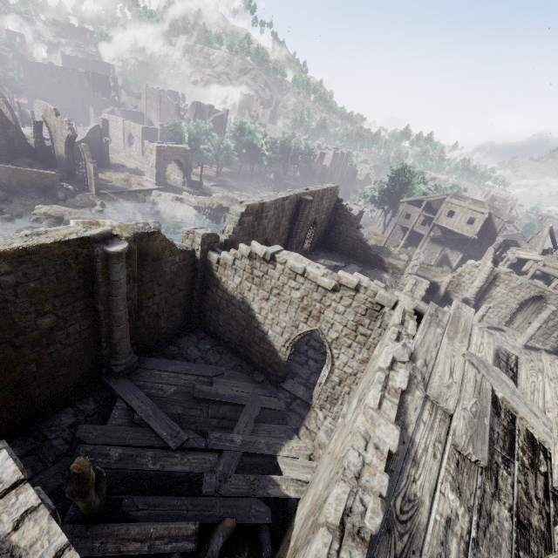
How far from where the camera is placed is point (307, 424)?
12414 millimetres

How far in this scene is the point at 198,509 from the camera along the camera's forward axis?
8.42 m

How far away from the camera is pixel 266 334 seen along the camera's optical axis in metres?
13.2

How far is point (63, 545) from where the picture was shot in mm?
3086

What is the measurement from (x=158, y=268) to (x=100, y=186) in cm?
3541

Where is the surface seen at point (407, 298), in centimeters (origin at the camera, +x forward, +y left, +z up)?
(968, -446, -68)

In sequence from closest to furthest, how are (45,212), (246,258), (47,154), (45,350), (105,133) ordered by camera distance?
(45,350)
(246,258)
(45,212)
(47,154)
(105,133)

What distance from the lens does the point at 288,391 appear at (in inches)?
536

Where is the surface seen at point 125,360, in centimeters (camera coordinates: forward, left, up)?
(1131, 624, -331)

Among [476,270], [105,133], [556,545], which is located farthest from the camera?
[105,133]

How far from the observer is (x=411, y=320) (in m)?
8.60

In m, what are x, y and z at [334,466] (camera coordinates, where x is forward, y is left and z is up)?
(5.43, -1.08, -3.64)

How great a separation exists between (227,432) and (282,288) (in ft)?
20.0

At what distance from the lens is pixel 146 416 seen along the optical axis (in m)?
10.2

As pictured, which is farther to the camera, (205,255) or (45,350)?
(205,255)

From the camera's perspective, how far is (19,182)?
2983cm

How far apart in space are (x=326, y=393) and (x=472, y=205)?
112 feet

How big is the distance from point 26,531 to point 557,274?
4243cm

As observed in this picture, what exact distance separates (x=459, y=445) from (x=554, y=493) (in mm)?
2159

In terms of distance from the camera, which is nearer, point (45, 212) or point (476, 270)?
point (476, 270)

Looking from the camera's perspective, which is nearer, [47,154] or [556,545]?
[556,545]

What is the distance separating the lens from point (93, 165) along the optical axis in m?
34.5

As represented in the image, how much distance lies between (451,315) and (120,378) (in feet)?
40.9
